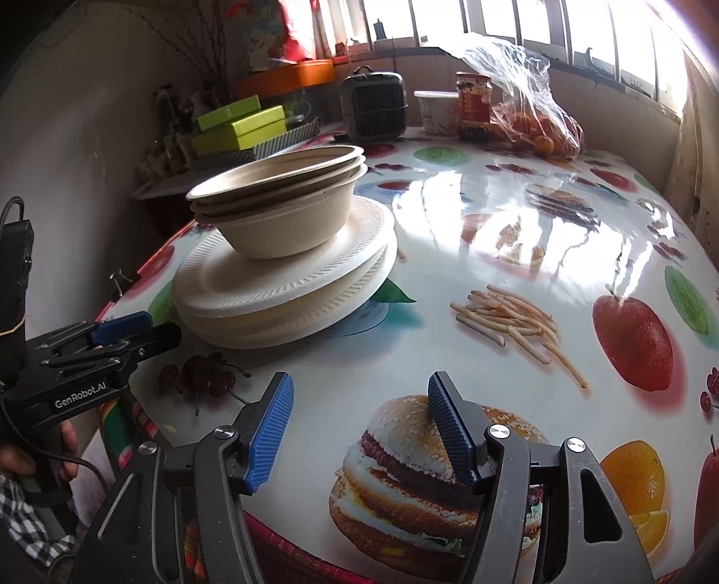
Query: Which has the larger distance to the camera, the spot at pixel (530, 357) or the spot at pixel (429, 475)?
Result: The spot at pixel (530, 357)
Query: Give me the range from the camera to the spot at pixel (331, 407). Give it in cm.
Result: Approx. 12.9 cm
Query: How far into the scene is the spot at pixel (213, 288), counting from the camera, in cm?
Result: Approx. 17.3 cm
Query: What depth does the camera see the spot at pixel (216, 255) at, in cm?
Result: Approx. 21.0 cm
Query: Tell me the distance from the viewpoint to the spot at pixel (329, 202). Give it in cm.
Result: Approx. 15.5 cm
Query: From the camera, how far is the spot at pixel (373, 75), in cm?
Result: Approx. 35.5 cm
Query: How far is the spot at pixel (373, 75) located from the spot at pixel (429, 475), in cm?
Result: Approx. 53.4 cm
